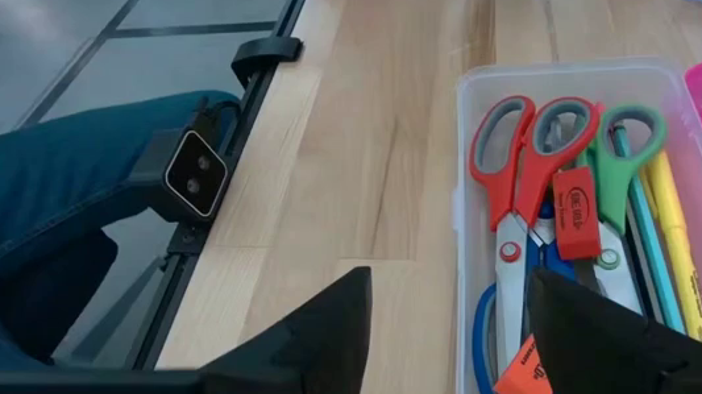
Query: The orange eraser @ (524, 389): nearer than 150 mm to the end effector's fingertips? Return a boolean.
Result: true
Query: What direction, left or right, puts the gripper in line with the small red eraser @ (573, 187)?
Result: right
Query: Suppose you drive the end effector forward by 250 mm. Would you still come up short of the yellow pen? Return a boolean.
Result: false
Query: Does reaching the yellow pen mean moving the hand left or right?
Result: right
Query: How far ahead of the fingertips is the small red eraser @ (573, 187), measured along the gripper's pointing direction?
Result: 121 mm
